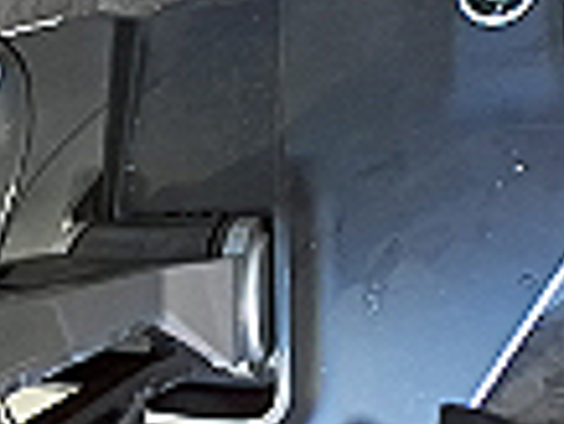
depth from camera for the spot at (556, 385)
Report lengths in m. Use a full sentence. The spot at (556, 385) appears at a camera distance of 0.628 metres.
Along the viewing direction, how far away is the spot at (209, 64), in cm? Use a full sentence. Relative to the camera, the spot at (209, 64) sits at a depth of 48.5 centimetres.
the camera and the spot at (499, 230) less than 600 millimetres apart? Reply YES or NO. YES.
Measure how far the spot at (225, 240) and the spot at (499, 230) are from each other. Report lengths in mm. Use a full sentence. A straight line from the spot at (225, 240) to the spot at (499, 230) would be 213 millimetres long.
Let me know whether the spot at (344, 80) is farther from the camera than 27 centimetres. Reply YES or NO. YES.
